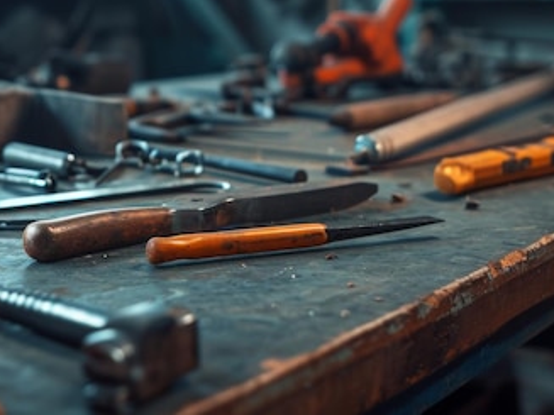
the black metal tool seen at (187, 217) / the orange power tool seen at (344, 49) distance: 919 mm.
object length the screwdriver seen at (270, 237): 200 mm.
